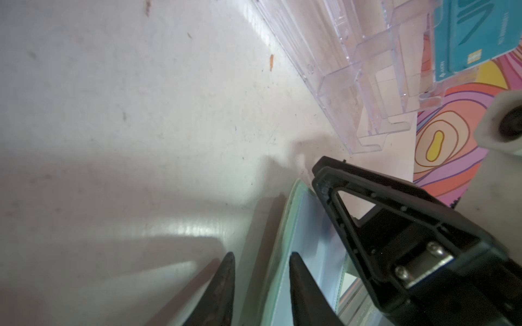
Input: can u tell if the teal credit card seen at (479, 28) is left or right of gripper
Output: Right.
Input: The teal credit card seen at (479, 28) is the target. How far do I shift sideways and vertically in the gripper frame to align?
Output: Right by 17.5 centimetres, then up by 11.0 centimetres.
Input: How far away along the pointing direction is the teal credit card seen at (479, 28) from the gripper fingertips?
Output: 11.0 centimetres.
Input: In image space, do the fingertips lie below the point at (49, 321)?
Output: No.
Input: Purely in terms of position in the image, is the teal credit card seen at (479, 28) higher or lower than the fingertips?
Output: Higher.
